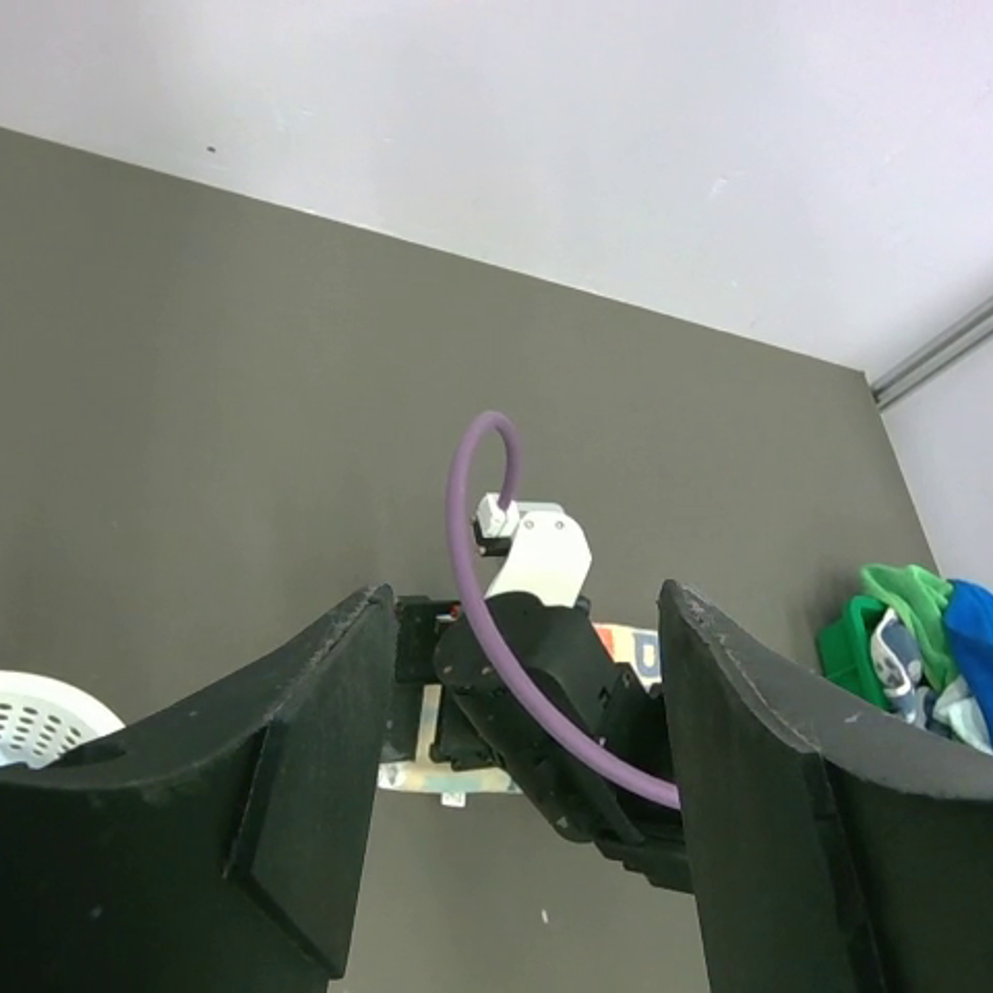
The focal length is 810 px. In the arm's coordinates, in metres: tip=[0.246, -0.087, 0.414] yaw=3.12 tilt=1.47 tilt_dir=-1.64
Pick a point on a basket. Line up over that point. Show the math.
Basket: pixel (38, 718)
Where the gripper would land: (200, 884)
Offset right in the image ≈ -0.100 m
Offset up in the image ≈ 0.060 m
Image right, in the arm's axes = (cos(yaw), sin(yaw)) = (cos(3.12), sin(3.12)) = (-1.000, 0.022)
Image up, in the arm's axes = (-sin(yaw), cos(yaw)) = (-0.022, -1.000)
Move = offset right · image right + offset up · image up = -0.100 · (-1.000, 0.022) + 0.060 · (-0.022, -1.000) = (0.099, -0.062) m
Target = tip + move = (0.246, -0.087) + (0.099, -0.062) = (0.345, -0.149) m
Length of the move = √(0.099² + (-0.062)²) = 0.117 m
Already lined up (within 0.02 m)? 0.117 ≥ 0.02, so no
